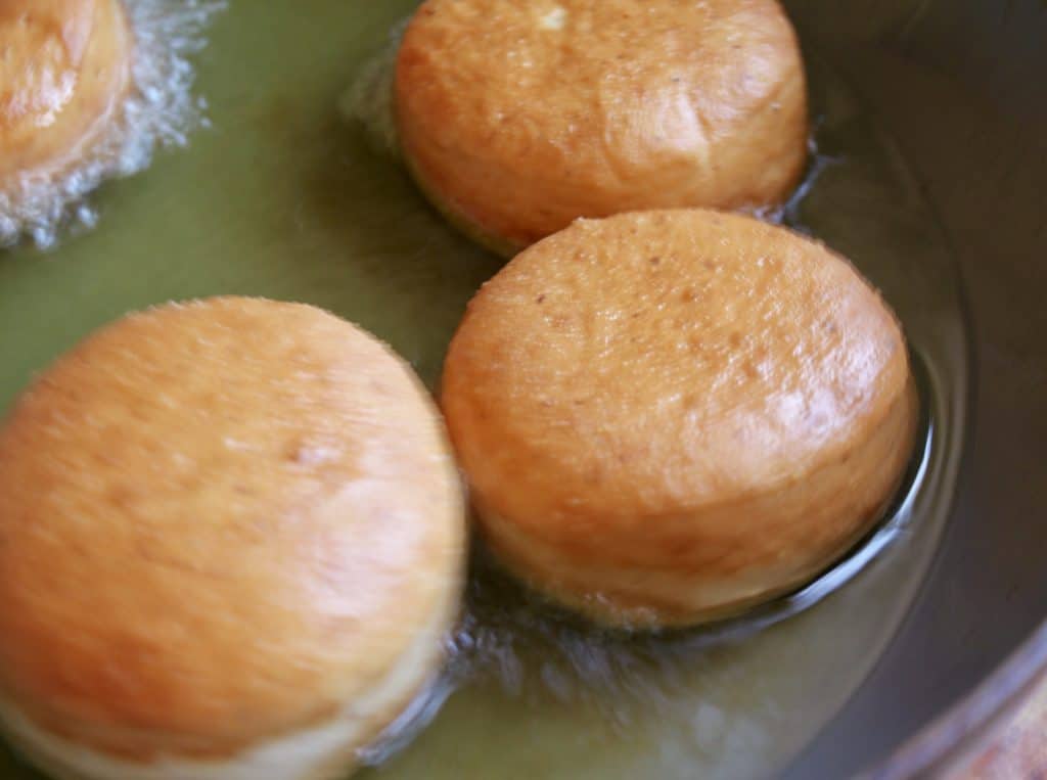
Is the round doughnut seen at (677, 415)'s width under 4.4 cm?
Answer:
no
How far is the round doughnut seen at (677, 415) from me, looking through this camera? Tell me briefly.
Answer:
The depth of the round doughnut seen at (677, 415) is 27.6 cm.
